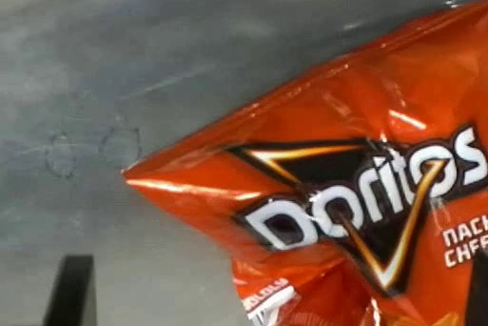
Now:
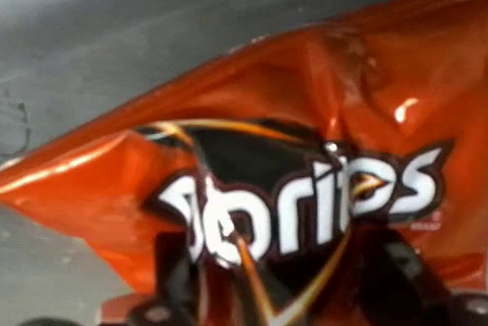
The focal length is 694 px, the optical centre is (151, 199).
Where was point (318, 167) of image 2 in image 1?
[376, 159]
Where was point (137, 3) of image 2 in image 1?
[229, 51]
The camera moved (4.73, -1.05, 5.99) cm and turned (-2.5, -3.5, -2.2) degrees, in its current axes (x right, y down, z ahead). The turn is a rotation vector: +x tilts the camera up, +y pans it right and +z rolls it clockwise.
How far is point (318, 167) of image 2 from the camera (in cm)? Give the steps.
Match in image 1: (376, 159)
Lens distortion: small
With the camera's turn undone = (376, 159) rotated by (2.5, 3.5, 2.2) degrees = (427, 137)
Disparity in x = 427 − 318 = 109 px
Pixels from centre = 427 − 151 = 276 px
Depth = (focal length × move right − pixels from centre × move ahead) ÷ disparity = (694 × 4.73 − 276 × 5.99) ÷ 109 = (3282.62 − 1653.24) ÷ 109 = 1629.38 ÷ 109 = 14.9 cm
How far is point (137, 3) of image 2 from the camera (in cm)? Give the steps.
Match in image 1: (229, 51)
Lens distortion: small
With the camera's turn undone = (229, 51) rotated by (2.5, 3.5, 2.2) degrees = (280, 22)
Disparity in x = 280 − 137 = 143 px
Pixels from centre = 280 − 151 = 129 px
Depth = (focal length × move right − pixels from centre × move ahead) ÷ disparity = (694 × 4.73 − 129 × 5.99) ÷ 143 = (3282.62 − 772.71) ÷ 143 = 2509.91 ÷ 143 = 17.6 cm
